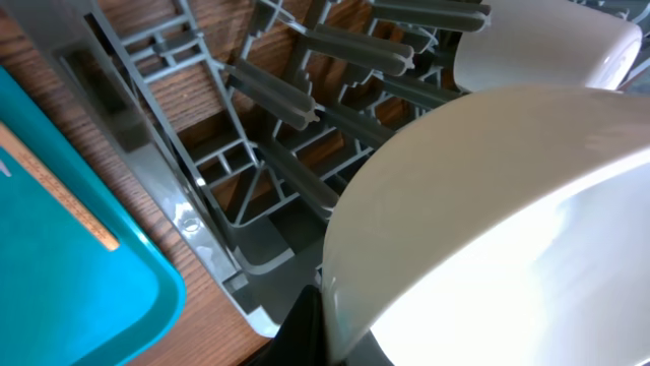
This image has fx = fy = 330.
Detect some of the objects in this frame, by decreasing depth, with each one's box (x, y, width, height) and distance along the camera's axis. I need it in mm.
gray dish rack: [0, 0, 491, 337], 241 mm
blue tray: [0, 67, 185, 298], 201 mm
white cup: [454, 0, 189, 92], 193 mm
wooden stick: [0, 122, 119, 129], 170 mm
white cup: [323, 85, 327, 281], 55 mm

